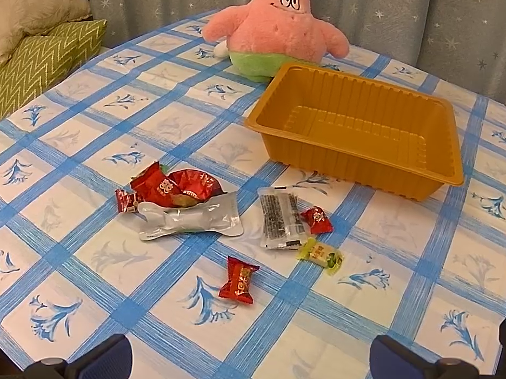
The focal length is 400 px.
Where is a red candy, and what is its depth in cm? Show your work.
Position in the image: (235, 290)
Opposite edges: (235, 300), (244, 262)
Size in the image = sqrt((244 - 235)^2 + (300 - 262)^2) = 39 px
Physical size: about 3.9 cm
Depth = focal length * physical size / size in the image = 400 * 3.9 / 39 = 40.0 cm
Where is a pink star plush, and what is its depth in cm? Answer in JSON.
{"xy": [275, 29], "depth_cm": 58.0}
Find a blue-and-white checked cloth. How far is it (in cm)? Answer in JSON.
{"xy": [17, 217], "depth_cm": 45.2}
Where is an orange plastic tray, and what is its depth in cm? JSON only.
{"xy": [386, 137], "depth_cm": 58.4}
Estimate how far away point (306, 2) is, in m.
0.601
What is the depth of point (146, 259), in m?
0.423
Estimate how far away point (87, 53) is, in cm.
109.7
